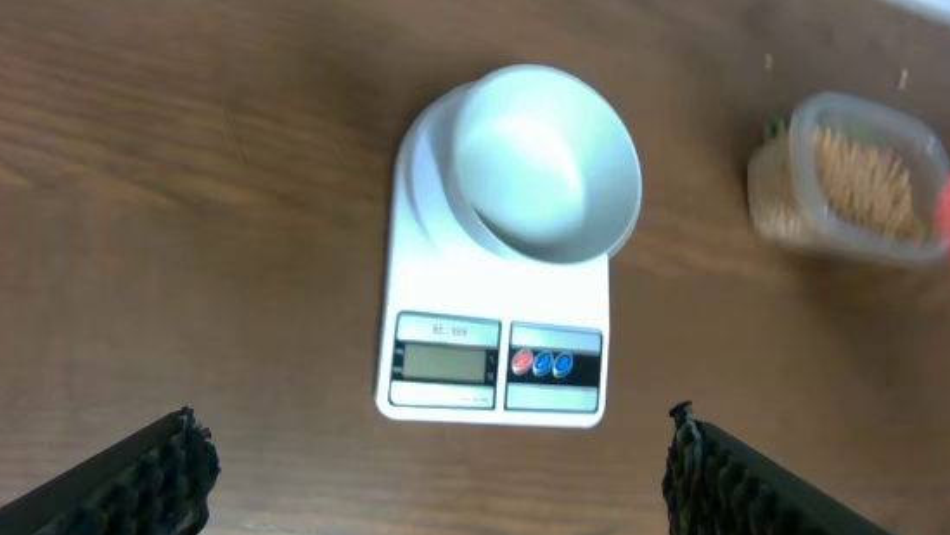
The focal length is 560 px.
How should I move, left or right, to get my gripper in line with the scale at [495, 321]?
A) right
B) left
A
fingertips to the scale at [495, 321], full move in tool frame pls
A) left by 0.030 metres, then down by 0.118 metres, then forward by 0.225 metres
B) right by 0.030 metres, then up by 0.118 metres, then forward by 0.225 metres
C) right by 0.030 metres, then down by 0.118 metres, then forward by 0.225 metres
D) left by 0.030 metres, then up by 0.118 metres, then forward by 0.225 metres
C
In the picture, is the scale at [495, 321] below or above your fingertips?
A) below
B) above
B
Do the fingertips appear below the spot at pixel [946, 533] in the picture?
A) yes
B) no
B
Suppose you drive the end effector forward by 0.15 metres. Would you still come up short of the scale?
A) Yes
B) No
A
